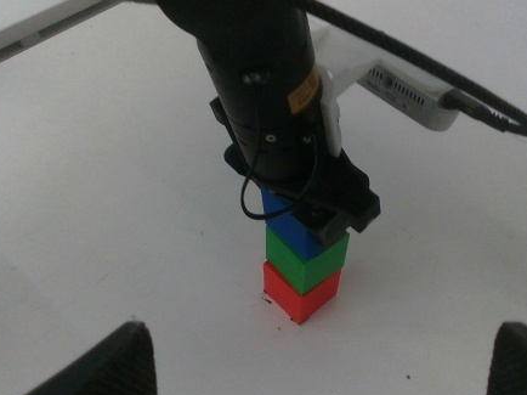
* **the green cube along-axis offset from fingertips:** 297 mm
